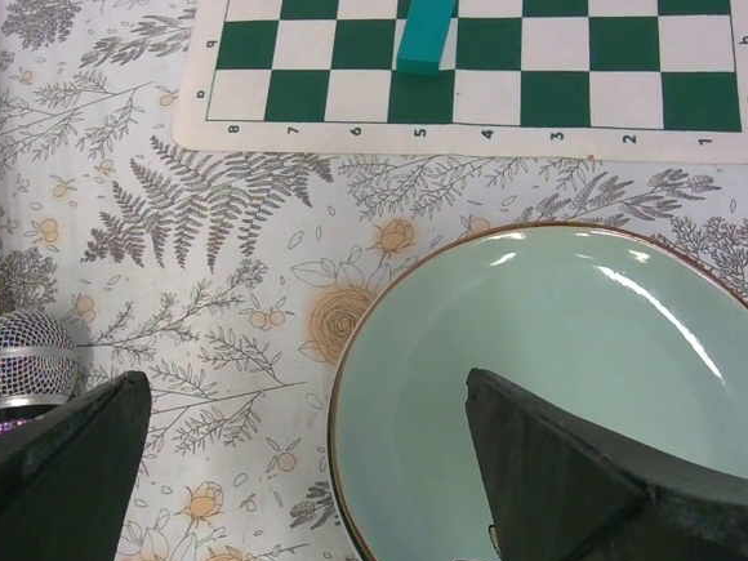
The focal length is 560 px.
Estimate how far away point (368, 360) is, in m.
0.266
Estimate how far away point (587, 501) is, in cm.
8.4
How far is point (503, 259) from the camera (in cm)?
27.4
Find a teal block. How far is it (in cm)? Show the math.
Position in the image: (427, 34)
Edges: (404, 30), (447, 41)
Apparent span = sqrt((447 - 404)^2 + (41 - 30)^2) = 44 px
Actual span: about 2.5 cm
Depth = focal length * actual span / apparent span = 560 * 2.5 / 44 = 31.8 cm
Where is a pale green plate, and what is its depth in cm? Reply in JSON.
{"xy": [583, 387], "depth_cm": 27.0}
